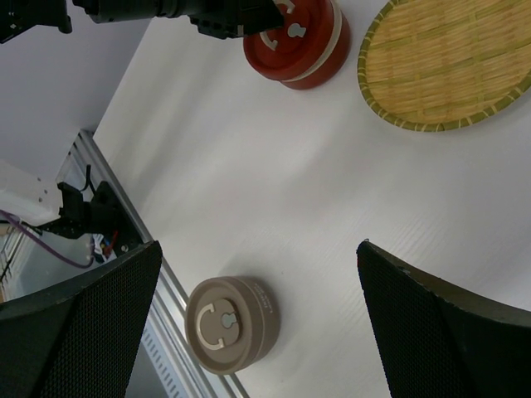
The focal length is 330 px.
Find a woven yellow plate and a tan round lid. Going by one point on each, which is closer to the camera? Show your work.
Woven yellow plate: pixel (443, 64), depth ≈ 33.5 cm
Tan round lid: pixel (233, 317), depth ≈ 38.6 cm
Compare the depths: 33.5 < 38.6
Closer to the camera: woven yellow plate
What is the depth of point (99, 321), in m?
0.093
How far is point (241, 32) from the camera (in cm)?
31.4
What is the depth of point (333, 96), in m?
0.414
